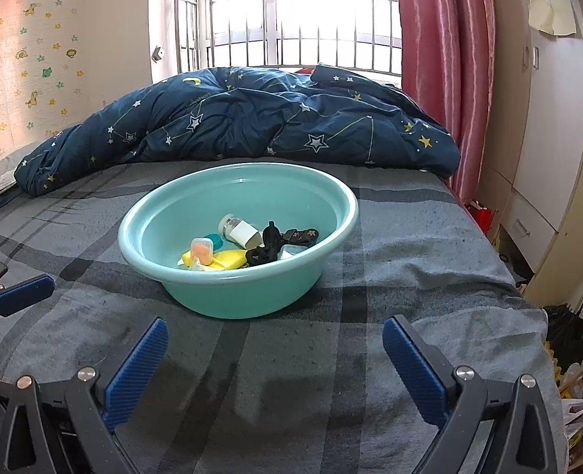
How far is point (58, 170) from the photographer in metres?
0.614

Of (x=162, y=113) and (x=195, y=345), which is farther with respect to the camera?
(x=162, y=113)

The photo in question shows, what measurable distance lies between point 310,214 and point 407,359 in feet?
0.935

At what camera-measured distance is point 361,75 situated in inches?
26.34

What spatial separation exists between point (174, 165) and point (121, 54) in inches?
50.05

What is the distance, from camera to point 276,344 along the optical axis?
231 mm

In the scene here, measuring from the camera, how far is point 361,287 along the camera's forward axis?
28.8 centimetres

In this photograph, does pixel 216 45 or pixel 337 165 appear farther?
pixel 216 45

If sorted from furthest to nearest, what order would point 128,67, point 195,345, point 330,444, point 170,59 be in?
point 170,59
point 128,67
point 195,345
point 330,444

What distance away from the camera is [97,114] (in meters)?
0.625

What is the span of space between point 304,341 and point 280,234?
0.166 m

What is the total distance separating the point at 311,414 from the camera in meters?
0.172

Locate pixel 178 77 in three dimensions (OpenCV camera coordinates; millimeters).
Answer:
(-376, -546, 706)

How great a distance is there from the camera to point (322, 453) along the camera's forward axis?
0.142 m

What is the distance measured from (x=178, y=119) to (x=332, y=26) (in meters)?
1.497

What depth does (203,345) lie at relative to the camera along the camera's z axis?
0.229 meters

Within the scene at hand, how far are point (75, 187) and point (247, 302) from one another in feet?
2.741

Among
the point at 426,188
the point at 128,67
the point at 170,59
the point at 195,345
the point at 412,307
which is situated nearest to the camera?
the point at 195,345

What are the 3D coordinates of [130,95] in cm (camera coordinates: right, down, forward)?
(-53.2, -48.1, 66.2)

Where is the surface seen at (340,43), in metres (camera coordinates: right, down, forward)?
(0.362, -1.358, 1.447)

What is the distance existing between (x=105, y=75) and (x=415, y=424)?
208.8 centimetres

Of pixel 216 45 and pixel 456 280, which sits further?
pixel 216 45

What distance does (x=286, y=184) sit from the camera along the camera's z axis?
0.381 meters
